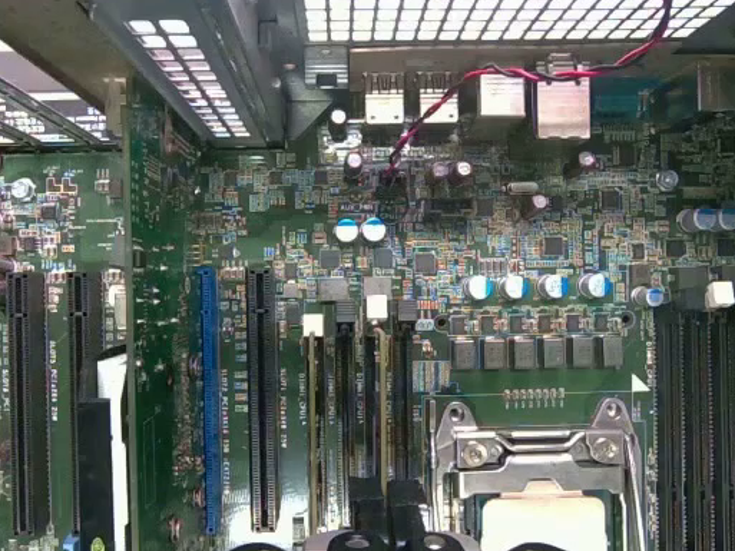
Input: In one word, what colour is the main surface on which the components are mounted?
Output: Green
Input: Estimate depth: the CPU socket seen at column 545, row 471. Answer in inches. Number only.
Output: 7.7
Input: Depth-wise, pixel column 161, row 191 or pixel column 45, row 334: which comes first?
Output: pixel column 161, row 191
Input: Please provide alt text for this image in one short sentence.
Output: An overhead view of a computer motherboard with slots, chips and a twisted red and black cable.
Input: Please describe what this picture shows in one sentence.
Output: The picture shows a close view from above of a computer motherboard inside a metal chassis, with expansion slots, memory slots, capacitors and a processor held in a metal bracket.
Input: What distance separates pixel column 721, row 281 from the camera? Answer in inches. Number only.
Output: 7.4
